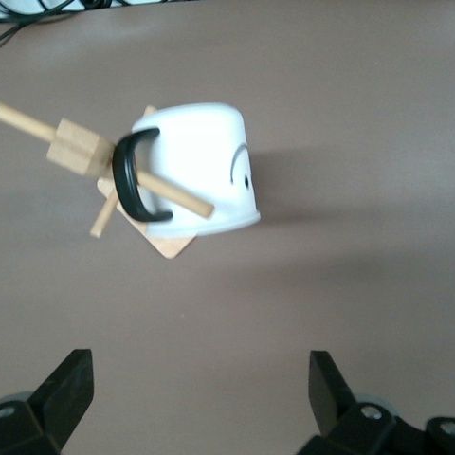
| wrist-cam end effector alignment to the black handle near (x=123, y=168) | 5.3 centimetres to the left / 9.6 centimetres up |
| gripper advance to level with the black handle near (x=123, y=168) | 7.4 centimetres |
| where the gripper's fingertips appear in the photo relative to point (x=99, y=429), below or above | above |
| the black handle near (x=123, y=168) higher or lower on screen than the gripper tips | higher |
